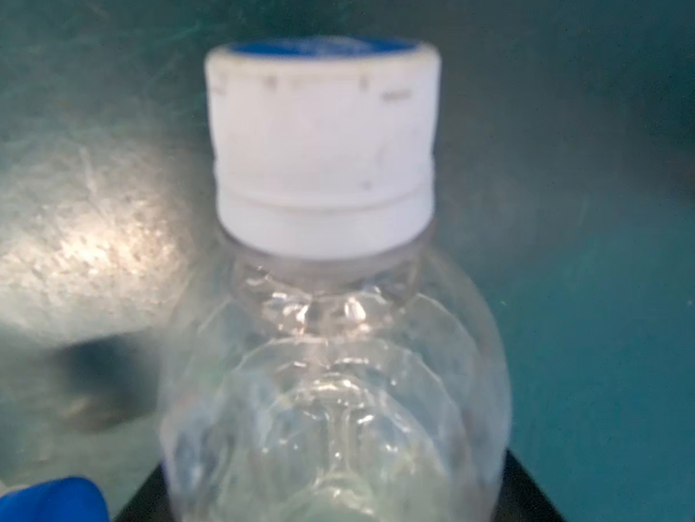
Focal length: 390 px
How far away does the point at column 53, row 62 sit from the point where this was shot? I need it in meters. I'd estimate 0.064 meters.
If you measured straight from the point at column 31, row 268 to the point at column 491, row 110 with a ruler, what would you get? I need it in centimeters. About 11.4 centimeters apart.
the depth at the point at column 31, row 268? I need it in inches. Approximately 3.4 inches.
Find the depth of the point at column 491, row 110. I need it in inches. Close to 3.5 inches.
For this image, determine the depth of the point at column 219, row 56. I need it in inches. It's roughly 2.7 inches from the lens.
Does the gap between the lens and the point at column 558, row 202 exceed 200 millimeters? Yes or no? No
